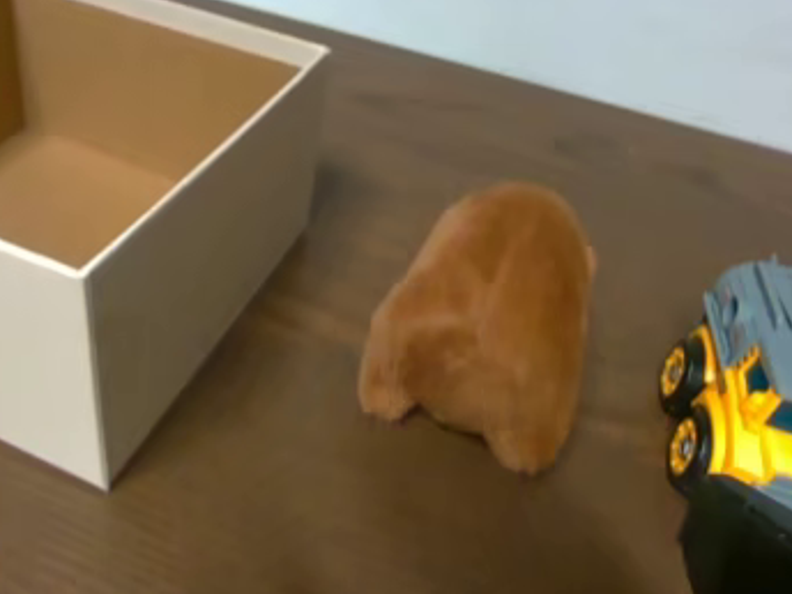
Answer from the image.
Prompt: How far ahead, along the approach direction, is the plush from the gripper fingers? Roughly is fine. Reply in plain English.
Response: The plush is 153 millimeters ahead.

Prompt: Quick one: is the plush leftward of the tool tip? (yes/no)
Response: No.

Prompt: How far forward along the gripper's axis does the truck sit relative to the gripper's fingertips? Roughly is fine. Reply in plain English.
Response: Roughly 142 millimeters.

